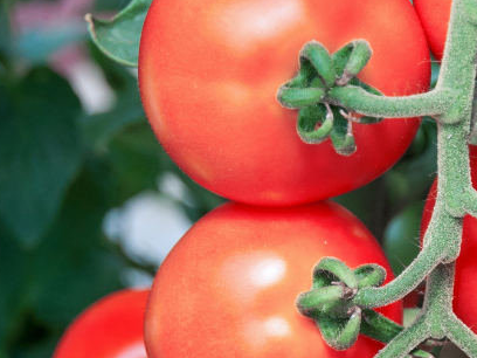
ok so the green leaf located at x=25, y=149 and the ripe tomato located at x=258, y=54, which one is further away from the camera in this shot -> the green leaf
